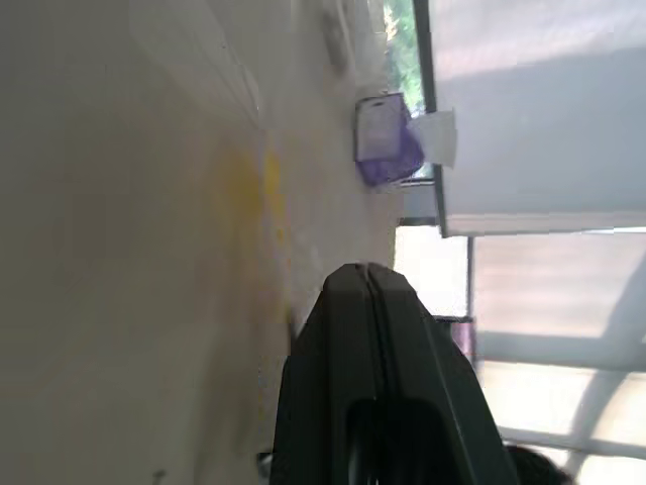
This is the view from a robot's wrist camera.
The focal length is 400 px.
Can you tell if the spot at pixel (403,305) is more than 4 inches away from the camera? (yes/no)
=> no
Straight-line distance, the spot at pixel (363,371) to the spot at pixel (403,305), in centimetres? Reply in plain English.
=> As the crow flies, the spot at pixel (363,371) to the spot at pixel (403,305) is 1.6 centimetres.
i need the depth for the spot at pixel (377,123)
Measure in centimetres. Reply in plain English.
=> In this image, the depth of the spot at pixel (377,123) is roughly 52.5 centimetres.
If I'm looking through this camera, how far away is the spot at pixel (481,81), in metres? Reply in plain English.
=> In camera coordinates, the spot at pixel (481,81) has a depth of 0.894 metres.
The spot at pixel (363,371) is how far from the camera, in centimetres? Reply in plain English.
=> Along the camera's viewing axis, the spot at pixel (363,371) is 6.2 centimetres out.
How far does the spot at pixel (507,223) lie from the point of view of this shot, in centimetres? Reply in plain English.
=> From where the picture was taken, the spot at pixel (507,223) is about 127.3 centimetres away.
